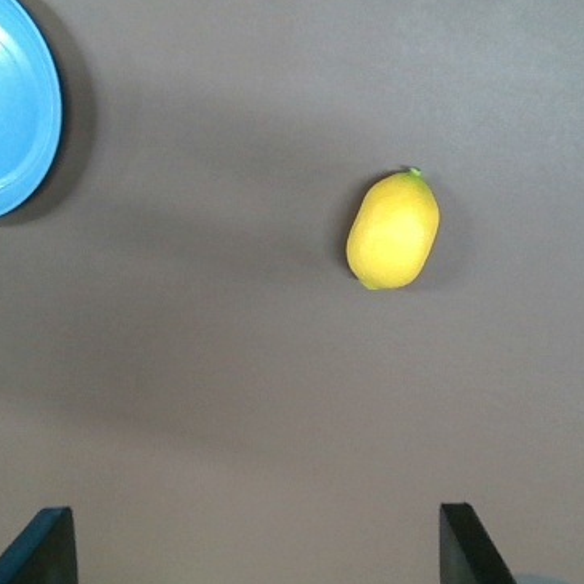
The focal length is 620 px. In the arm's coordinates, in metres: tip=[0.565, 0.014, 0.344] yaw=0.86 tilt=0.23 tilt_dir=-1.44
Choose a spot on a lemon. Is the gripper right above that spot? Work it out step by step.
Lemon: at (394, 229)
Where the gripper would land: (346, 241)
Offset right in the picture ≈ 0.036 m
Offset up in the picture ≈ 0.021 m
Picture right, in the arm's axes = (cos(yaw), sin(yaw)) = (cos(0.86), sin(0.86)) = (0.652, 0.758)
Picture up, in the arm's axes = (-sin(yaw), cos(yaw)) = (-0.758, 0.652)
Move = offset right × picture right + offset up × picture up = 0.036 × (0.652, 0.758) + 0.021 × (-0.758, 0.652) = (0.008, 0.041) m
Goal = tip + move = (0.565, 0.014) + (0.008, 0.041) = (0.573, 0.055) m
Distance to move = √(0.008² + 0.041²) = 0.042 m
Lined up (within 0.02 m)? 0.042 ≥ 0.02, so no
